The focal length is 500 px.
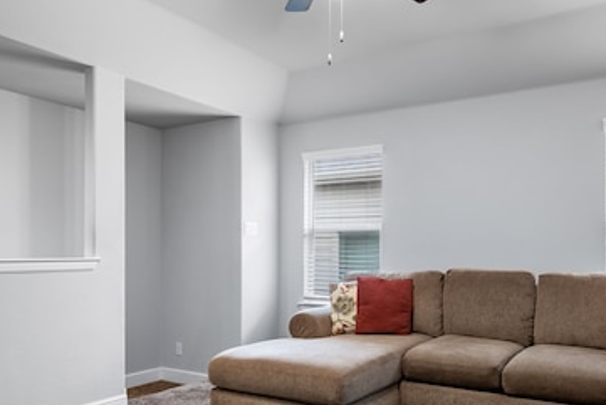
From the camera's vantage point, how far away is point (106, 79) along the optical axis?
143 inches

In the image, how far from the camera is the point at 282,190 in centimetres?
506

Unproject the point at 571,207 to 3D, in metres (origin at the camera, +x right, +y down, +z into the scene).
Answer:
(1.99, 0.03, 3.45)

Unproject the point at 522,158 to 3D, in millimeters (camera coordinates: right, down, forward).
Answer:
(1714, -343, 3717)

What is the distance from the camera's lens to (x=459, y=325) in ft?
11.1

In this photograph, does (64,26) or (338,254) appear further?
(338,254)

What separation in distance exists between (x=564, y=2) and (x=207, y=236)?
340 centimetres

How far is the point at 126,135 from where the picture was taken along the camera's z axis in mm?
4902

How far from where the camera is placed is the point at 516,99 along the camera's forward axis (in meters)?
3.80

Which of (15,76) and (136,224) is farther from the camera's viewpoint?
(136,224)

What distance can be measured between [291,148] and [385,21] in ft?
5.91

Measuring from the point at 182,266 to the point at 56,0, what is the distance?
2.40m

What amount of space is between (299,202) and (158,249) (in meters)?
1.41

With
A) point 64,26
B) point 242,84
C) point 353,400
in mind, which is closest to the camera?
point 353,400

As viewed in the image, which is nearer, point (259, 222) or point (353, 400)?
point (353, 400)

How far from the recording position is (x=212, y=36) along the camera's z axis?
4013 mm

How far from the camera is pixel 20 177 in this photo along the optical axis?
418 cm

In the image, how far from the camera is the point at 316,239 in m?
4.86

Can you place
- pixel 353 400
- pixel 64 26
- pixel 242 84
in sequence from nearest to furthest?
pixel 353 400, pixel 64 26, pixel 242 84

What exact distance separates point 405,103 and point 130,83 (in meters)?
2.12

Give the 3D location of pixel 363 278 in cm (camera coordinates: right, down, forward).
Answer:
(47, 58, 376)

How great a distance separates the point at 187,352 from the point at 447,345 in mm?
2642

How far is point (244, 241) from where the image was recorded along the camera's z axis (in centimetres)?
459
